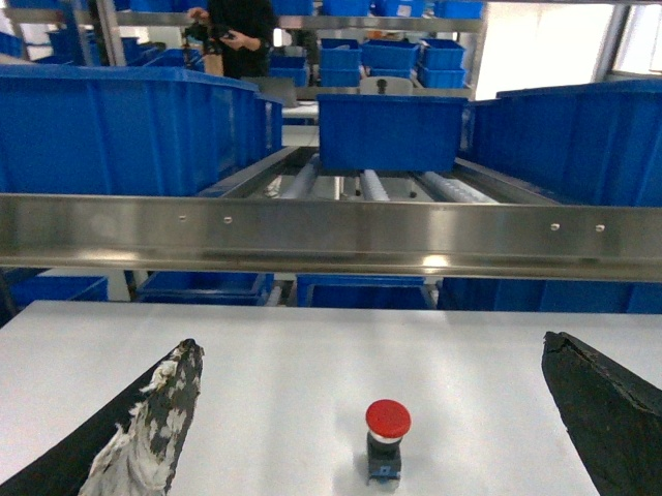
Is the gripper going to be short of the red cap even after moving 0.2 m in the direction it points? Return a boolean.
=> false
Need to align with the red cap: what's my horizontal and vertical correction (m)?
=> 0.032 m to the right / 0.225 m down
